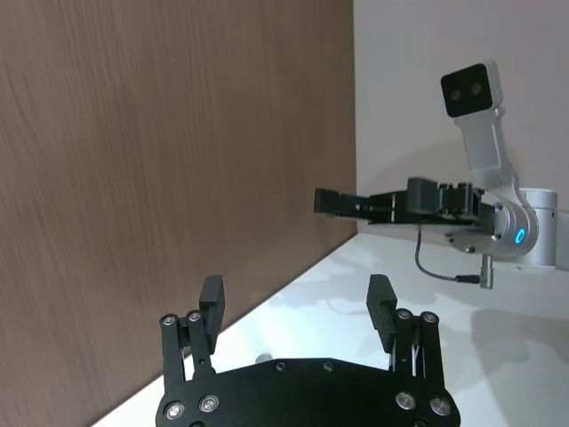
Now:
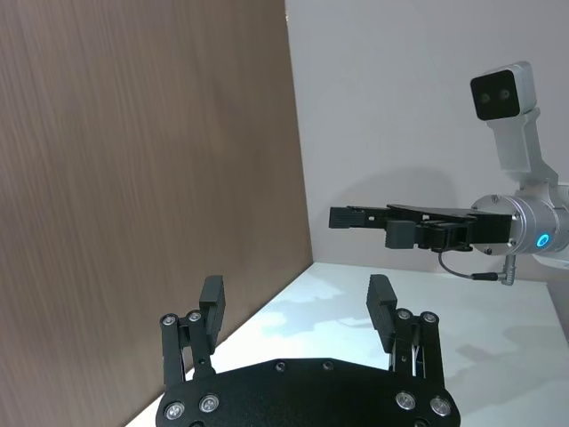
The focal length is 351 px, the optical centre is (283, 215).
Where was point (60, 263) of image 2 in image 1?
[128, 206]
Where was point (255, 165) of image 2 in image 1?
[310, 127]
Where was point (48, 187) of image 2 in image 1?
[120, 130]
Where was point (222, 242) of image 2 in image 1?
[274, 203]
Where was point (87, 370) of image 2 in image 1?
[147, 311]
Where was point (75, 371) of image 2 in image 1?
[137, 311]
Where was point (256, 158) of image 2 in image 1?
[311, 121]
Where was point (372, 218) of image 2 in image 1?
moved
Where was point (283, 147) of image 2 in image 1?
[337, 111]
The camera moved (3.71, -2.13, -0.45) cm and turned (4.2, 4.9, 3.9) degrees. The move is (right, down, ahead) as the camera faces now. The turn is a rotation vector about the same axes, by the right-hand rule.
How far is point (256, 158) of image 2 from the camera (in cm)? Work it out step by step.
Same point in image 1: (311, 121)
Lens distortion: small
Corrected for the turn = (311, 121) rotated by (-4.2, -4.9, -3.9) degrees = (275, 148)
Parallax in x = 275 - 256 = 19 px
Pixels from centre = 275 - 283 = -8 px
Depth = (focal length · move right - pixels from centre · move ahead) / parallax = (351 · 3.71 - (-8) · (-0.45)) / 19 = (1302.21 - 3.6) / 19 = 1298.61 / 19 = 68.3 cm
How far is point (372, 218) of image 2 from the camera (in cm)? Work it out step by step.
Same point in image 1: it moved, so can't triangulate
Depth ≈ 32.0 cm
